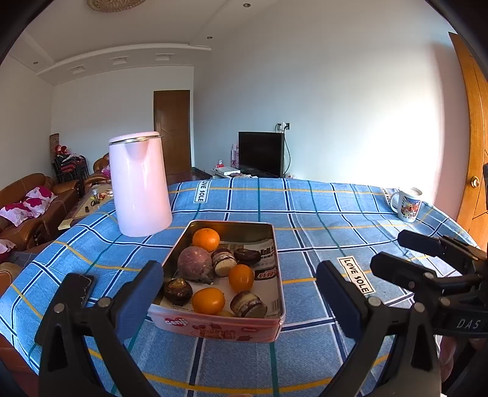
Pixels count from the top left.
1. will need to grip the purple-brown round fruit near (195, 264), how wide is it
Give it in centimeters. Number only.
4.8
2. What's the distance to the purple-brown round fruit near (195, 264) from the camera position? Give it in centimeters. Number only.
23.4
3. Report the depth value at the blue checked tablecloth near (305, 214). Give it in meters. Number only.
0.459
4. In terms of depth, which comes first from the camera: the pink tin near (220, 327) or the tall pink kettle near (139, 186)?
pink tin
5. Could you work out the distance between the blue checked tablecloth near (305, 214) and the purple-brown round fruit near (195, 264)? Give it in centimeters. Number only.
32.6
